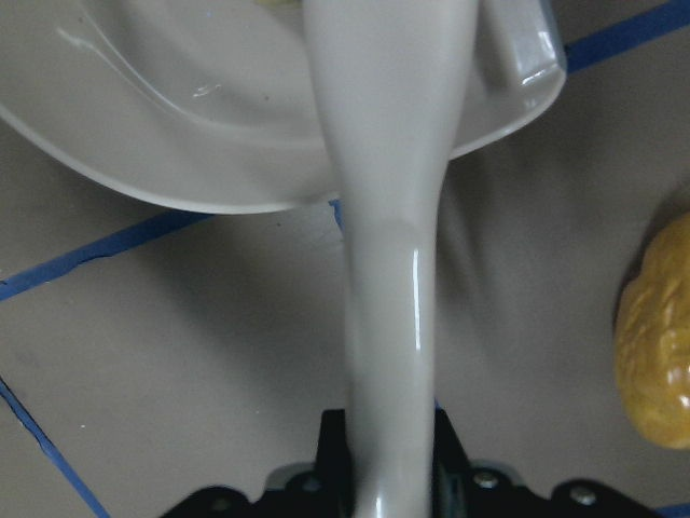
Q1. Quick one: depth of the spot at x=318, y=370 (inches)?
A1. approximately 10.1 in

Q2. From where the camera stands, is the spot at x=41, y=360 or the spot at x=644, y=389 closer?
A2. the spot at x=644, y=389

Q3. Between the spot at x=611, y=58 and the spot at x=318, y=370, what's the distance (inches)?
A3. approximately 7.4 in

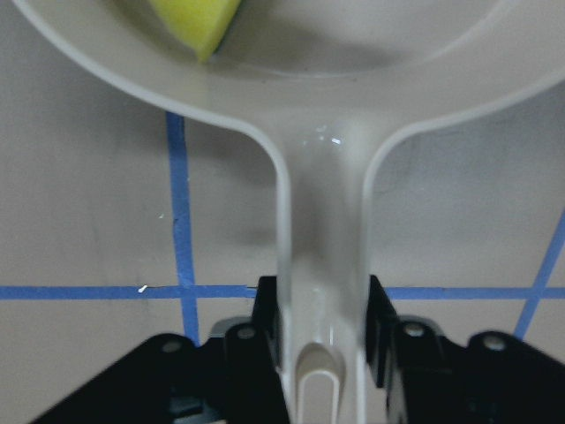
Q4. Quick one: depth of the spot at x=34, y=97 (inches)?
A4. approximately 8.0 in

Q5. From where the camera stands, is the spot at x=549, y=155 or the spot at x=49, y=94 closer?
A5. the spot at x=49, y=94

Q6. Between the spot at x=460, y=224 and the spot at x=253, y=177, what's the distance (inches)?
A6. approximately 5.0 in

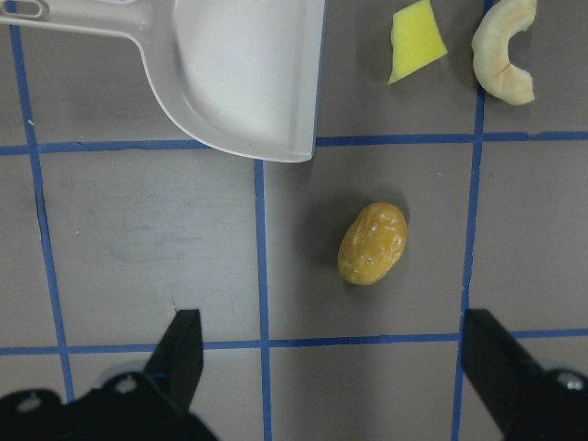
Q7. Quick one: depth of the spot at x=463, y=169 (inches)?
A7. approximately 19.1 in

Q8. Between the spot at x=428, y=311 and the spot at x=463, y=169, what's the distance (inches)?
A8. approximately 6.6 in

